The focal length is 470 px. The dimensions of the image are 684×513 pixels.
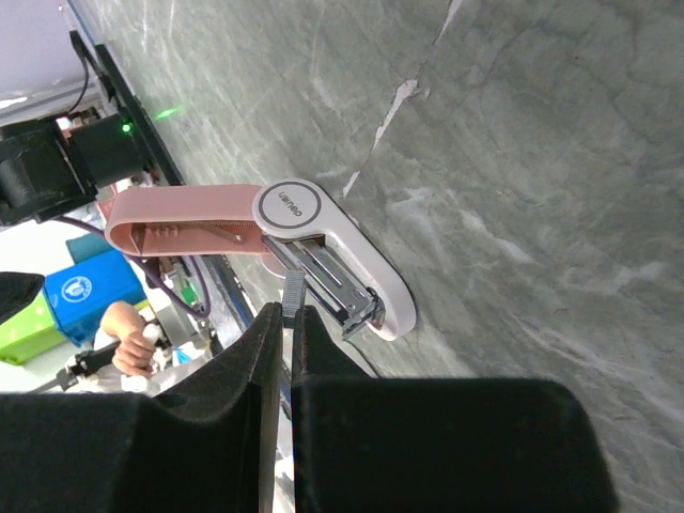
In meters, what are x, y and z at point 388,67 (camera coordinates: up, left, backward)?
(0.042, -0.010, -0.103)

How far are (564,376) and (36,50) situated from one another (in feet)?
2.610

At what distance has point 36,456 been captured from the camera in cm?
2.9

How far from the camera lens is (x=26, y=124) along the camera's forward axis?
39.4 centimetres

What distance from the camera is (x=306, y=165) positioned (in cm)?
16.6

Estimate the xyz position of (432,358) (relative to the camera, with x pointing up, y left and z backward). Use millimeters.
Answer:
(-33, -29, -151)

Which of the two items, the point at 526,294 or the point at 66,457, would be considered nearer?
the point at 66,457

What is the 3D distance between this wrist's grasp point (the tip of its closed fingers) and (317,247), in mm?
23

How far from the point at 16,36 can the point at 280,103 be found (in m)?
0.661

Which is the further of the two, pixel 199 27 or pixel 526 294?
pixel 199 27

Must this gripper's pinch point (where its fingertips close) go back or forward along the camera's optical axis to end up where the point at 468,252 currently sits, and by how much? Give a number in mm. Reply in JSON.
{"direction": "back", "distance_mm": 39}

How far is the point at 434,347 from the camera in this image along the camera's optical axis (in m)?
0.146

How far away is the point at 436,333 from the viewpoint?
5.52 inches

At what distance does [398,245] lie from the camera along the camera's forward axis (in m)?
0.136

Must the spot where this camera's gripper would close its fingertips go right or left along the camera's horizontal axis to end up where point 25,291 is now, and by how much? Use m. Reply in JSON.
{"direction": "left", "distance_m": 0.099}

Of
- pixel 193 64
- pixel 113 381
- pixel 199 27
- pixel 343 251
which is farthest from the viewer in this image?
pixel 113 381

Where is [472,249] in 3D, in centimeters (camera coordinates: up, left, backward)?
(0.2, -3.0, -10.8)

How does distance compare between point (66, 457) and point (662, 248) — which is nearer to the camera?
point (66, 457)

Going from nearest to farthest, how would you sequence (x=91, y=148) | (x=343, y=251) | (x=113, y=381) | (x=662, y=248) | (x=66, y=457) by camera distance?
(x=66, y=457) < (x=662, y=248) < (x=343, y=251) < (x=91, y=148) < (x=113, y=381)

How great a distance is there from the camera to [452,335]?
5.25 inches

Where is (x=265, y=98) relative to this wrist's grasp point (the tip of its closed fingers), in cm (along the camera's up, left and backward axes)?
(7.6, 1.2, -2.0)

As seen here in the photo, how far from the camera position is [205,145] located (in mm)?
280

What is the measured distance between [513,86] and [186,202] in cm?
11.6

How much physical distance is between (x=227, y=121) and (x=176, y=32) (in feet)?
0.180

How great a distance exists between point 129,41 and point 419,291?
319mm

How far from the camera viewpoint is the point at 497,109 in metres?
0.084

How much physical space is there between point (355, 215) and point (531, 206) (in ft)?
0.228
